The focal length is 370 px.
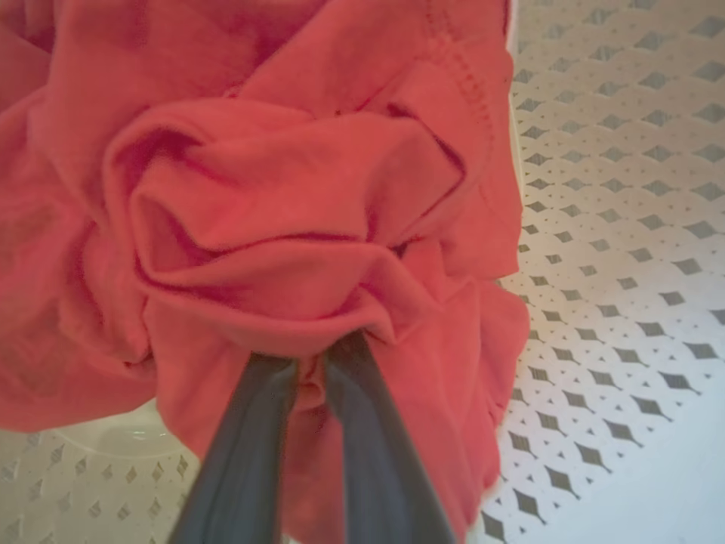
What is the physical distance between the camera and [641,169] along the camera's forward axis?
0.411 feet

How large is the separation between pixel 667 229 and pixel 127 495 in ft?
0.736

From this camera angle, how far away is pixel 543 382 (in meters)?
0.148

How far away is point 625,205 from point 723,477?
0.084m

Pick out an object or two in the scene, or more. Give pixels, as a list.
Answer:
- clothing [266,211]

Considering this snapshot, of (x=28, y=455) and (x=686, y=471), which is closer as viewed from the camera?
(x=686, y=471)

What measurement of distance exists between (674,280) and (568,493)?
0.248ft

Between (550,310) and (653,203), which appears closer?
(653,203)

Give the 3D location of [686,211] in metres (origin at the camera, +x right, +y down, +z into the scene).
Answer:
(0.099, -0.018, 0.119)

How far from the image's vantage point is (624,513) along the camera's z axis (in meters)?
0.111

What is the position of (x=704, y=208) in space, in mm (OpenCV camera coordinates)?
(100, -19, 115)

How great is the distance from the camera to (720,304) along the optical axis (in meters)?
0.118

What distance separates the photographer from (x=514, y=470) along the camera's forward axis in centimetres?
13.1

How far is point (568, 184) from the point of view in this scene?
14.8 cm

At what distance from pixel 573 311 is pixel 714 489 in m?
0.067

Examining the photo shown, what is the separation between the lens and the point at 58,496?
0.134 metres

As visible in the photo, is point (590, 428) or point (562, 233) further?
point (562, 233)

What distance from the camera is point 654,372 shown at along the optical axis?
129 millimetres
